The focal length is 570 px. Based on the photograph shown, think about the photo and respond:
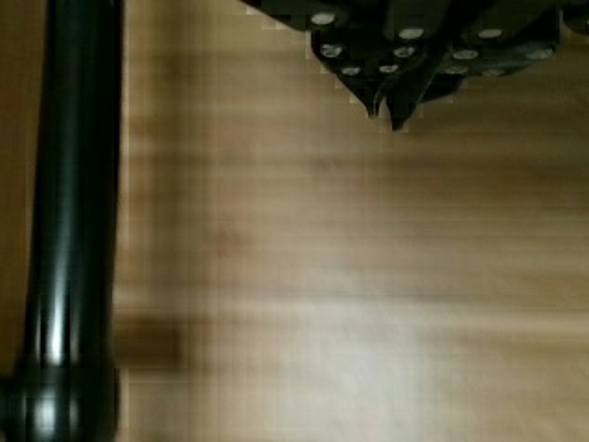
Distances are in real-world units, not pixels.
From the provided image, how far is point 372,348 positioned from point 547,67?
11.8 cm

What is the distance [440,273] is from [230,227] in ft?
0.26

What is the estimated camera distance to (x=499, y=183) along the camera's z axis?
203mm

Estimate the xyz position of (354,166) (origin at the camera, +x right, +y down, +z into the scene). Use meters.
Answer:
(0.022, -0.020, 0.212)

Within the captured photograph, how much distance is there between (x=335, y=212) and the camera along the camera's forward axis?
211mm

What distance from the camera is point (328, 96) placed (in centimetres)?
21.7

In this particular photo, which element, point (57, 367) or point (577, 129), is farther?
point (577, 129)

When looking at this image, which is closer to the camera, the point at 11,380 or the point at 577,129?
the point at 11,380

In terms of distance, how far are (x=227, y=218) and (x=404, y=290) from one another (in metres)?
0.07

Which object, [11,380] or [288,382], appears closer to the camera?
[11,380]

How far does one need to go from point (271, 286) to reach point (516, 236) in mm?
88

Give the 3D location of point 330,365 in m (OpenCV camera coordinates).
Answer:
(0.013, 0.051, 0.203)

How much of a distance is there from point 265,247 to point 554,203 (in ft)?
0.34

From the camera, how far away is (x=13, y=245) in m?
0.21

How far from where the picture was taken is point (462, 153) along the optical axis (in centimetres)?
20.6

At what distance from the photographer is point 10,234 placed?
203 mm

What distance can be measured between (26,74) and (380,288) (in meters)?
0.16

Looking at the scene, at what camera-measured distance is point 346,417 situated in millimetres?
200

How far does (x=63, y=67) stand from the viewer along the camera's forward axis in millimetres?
155

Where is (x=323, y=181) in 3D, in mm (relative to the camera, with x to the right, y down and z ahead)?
(11, -15, 213)

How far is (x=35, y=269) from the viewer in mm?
148
